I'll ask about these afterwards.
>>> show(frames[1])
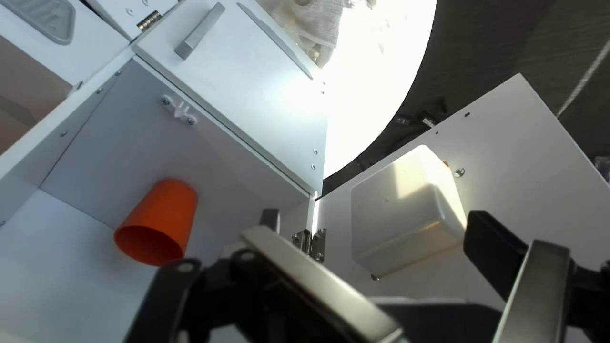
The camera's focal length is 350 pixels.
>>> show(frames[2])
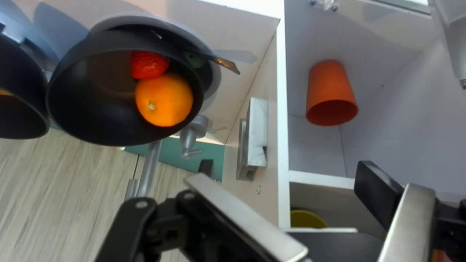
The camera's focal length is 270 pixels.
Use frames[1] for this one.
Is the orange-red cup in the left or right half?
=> left
